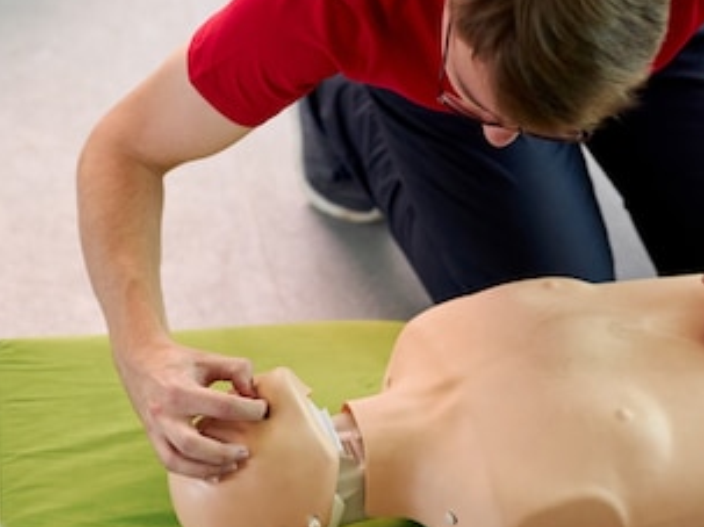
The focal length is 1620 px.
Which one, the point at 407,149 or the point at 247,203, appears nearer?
the point at 407,149

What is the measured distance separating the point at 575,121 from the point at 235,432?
0.51 m

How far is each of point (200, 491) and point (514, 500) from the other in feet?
1.14

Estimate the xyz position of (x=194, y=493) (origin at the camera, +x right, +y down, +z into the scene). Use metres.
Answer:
(-0.18, 0.26, 1.79)

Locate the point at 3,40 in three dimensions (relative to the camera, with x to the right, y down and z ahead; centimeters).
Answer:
(-70, -44, 327)

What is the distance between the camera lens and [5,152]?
2.97m

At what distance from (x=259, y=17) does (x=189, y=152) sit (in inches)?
7.7

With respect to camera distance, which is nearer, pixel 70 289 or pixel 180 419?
pixel 180 419

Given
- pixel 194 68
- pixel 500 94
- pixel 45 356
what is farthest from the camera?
pixel 45 356

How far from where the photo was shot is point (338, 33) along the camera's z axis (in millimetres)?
1814

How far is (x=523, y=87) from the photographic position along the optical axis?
1522 mm

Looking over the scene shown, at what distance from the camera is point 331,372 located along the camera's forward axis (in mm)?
2161

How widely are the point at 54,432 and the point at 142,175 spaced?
400mm

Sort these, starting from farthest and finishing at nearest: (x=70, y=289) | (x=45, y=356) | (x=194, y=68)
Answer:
(x=70, y=289), (x=45, y=356), (x=194, y=68)

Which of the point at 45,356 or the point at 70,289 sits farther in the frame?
the point at 70,289

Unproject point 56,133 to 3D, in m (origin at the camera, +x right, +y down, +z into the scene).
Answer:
(-0.54, -0.24, 3.01)

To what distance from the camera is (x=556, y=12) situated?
148 centimetres

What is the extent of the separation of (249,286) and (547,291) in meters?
0.86

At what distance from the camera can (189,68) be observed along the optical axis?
1.84 metres

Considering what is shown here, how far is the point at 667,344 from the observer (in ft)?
6.04

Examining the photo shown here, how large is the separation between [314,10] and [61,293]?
3.38 ft

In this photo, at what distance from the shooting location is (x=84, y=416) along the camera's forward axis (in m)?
2.12

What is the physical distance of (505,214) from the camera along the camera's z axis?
2.18 meters
